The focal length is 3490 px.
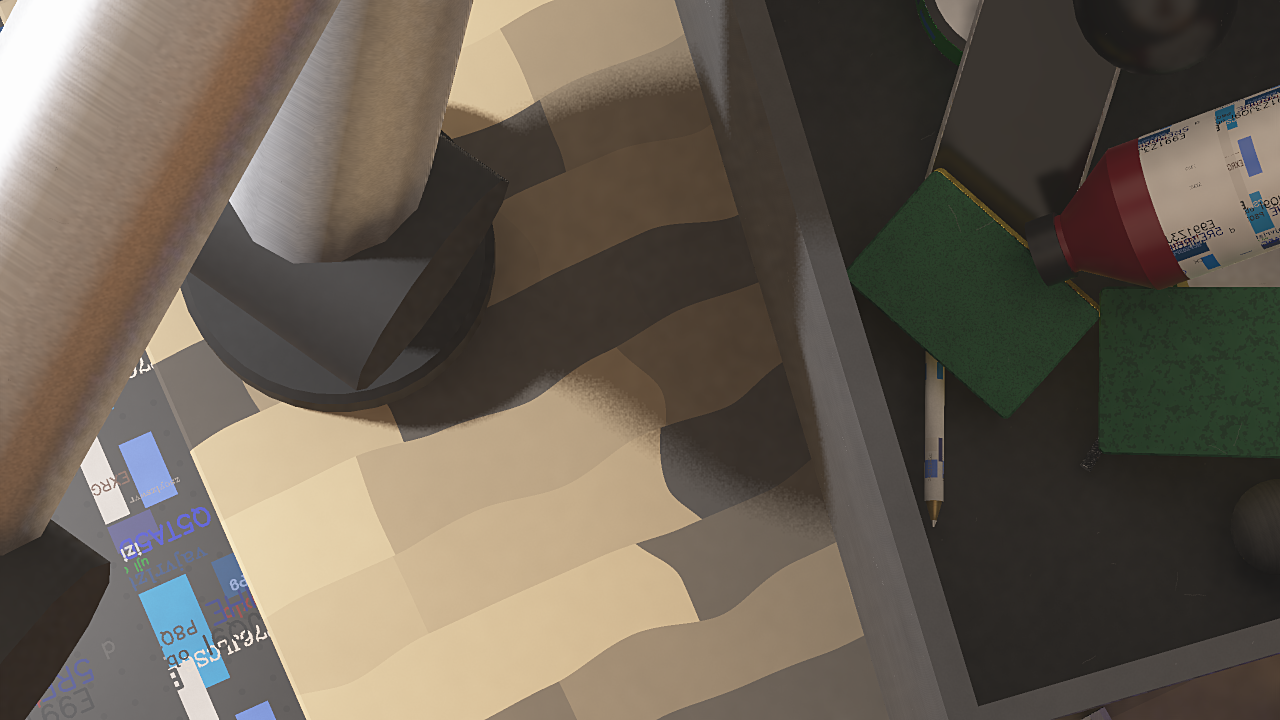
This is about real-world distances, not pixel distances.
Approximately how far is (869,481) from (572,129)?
0.294m

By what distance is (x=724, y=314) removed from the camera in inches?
62.52

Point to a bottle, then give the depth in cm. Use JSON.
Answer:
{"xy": [1172, 202], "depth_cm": 147.2}

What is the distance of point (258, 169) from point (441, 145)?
0.113 m

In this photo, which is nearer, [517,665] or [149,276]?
[149,276]

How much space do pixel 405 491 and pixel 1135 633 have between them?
335 millimetres

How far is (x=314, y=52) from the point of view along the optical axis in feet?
4.009

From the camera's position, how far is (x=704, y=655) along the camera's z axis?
1565 mm

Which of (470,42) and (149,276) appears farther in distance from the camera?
(470,42)

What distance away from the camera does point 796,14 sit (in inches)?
63.23

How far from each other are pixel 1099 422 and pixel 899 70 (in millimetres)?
190

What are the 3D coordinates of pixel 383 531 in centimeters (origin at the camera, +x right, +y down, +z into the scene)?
(-11.6, 7.7, 157.1)

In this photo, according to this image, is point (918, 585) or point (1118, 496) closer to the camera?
point (918, 585)

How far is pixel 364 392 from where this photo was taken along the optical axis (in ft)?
5.069

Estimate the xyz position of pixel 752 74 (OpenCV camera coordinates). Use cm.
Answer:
(4.5, -11.3, 138.5)

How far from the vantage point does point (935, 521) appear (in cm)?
155.2

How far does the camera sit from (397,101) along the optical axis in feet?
4.146

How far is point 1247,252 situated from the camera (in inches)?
58.45
